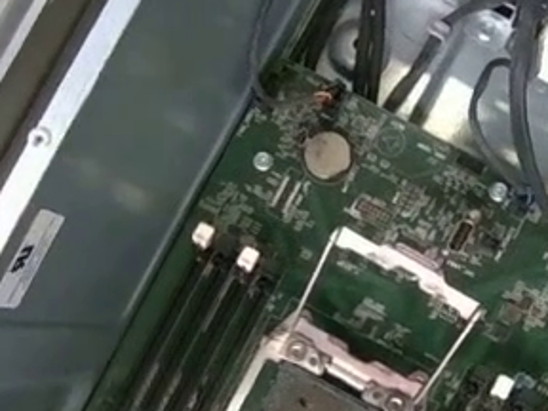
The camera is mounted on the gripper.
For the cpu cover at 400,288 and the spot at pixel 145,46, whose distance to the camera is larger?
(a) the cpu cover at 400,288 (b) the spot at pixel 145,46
(a)

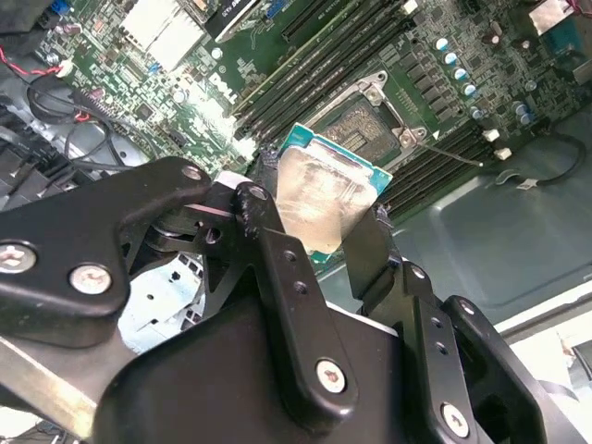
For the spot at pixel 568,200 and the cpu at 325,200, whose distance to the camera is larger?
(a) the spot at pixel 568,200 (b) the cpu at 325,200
(a)

